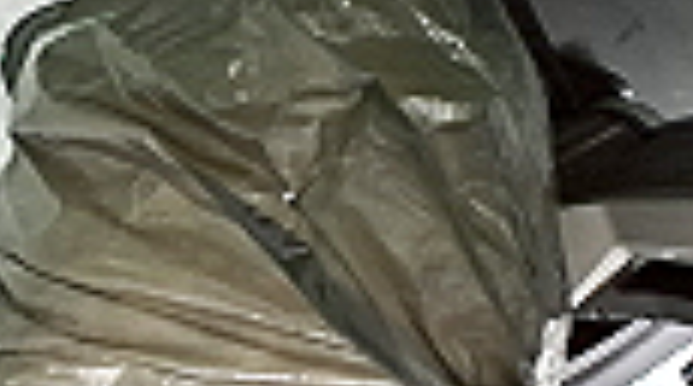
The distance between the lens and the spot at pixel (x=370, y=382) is 13.5 cm.
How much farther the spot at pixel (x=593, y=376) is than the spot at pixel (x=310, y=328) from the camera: 29.0 cm.
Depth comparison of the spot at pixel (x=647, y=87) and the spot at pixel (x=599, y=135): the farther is the spot at pixel (x=647, y=87).
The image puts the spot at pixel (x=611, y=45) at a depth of 49.1 cm.
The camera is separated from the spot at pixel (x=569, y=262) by 28.7 cm.
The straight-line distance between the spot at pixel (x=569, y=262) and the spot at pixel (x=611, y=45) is 30.0 cm.
